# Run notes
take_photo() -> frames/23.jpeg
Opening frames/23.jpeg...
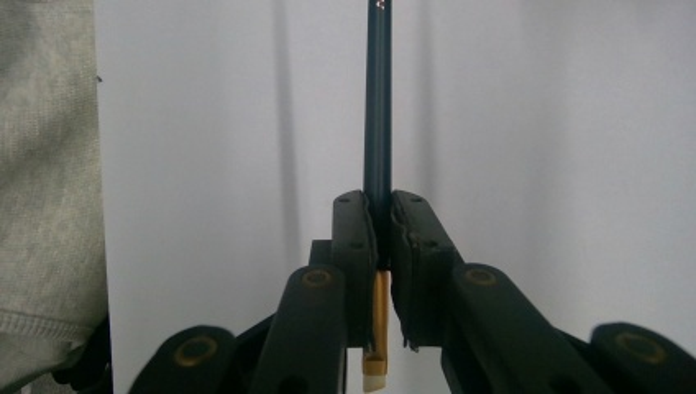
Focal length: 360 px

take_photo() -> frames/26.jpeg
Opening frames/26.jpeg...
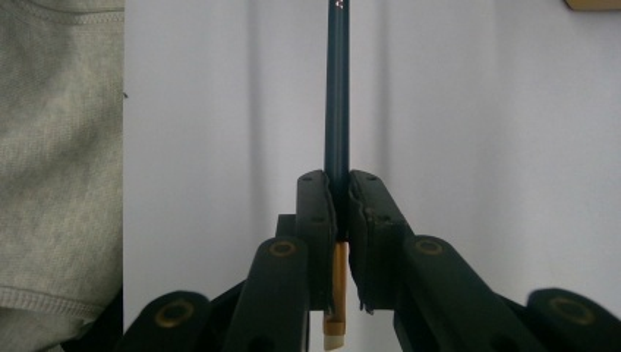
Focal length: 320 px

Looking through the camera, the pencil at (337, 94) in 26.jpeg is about 8 cm away.
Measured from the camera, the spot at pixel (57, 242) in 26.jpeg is 20 cm away.
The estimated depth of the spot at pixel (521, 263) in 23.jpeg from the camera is 18 cm.
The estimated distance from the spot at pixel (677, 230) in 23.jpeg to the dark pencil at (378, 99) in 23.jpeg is 19 cm.
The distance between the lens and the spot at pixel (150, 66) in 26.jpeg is 19 cm.
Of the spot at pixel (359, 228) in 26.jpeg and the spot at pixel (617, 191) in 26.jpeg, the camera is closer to the spot at pixel (359, 228) in 26.jpeg.
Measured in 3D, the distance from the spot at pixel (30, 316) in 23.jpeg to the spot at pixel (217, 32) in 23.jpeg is 18 cm.
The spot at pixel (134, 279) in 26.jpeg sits 19 cm from the camera.
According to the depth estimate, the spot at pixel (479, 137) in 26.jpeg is 18 cm from the camera.
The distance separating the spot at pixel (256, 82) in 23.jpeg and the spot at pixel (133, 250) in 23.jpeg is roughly 11 cm.
